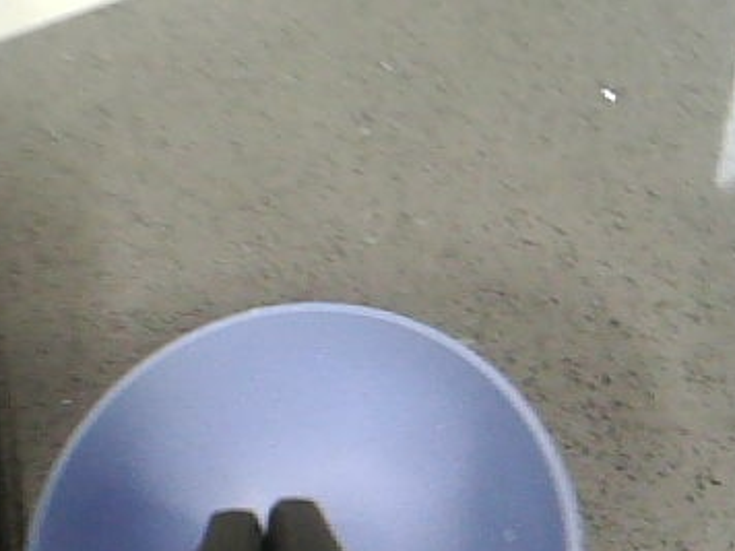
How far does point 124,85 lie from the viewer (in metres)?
0.491

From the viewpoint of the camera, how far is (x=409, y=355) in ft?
0.997

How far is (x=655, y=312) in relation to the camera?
0.376 meters

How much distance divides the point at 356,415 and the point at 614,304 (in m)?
0.111

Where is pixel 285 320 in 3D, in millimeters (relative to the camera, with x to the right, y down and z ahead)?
(-26, 14, 317)

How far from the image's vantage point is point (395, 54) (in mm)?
478

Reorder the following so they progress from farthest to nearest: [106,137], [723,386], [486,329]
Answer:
[106,137] > [486,329] > [723,386]

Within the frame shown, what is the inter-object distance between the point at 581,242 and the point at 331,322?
129 mm

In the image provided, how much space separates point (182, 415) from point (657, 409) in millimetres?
160

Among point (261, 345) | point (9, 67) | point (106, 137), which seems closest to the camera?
point (261, 345)

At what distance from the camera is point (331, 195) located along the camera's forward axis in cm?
43.2

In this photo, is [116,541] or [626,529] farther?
[626,529]

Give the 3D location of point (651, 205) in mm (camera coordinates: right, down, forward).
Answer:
(109, -27, 406)

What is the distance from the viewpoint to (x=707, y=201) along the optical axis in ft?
1.324

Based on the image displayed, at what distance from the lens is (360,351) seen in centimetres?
31.7

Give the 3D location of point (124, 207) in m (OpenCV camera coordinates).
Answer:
(-0.108, -0.031, 0.445)

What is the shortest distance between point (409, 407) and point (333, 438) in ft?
0.117

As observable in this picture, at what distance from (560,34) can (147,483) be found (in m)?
0.280

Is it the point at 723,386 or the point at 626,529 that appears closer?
the point at 626,529

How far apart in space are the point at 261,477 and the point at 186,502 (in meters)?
0.026

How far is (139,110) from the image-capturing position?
0.480 meters

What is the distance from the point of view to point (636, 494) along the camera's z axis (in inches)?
13.23

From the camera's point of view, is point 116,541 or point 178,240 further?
point 178,240
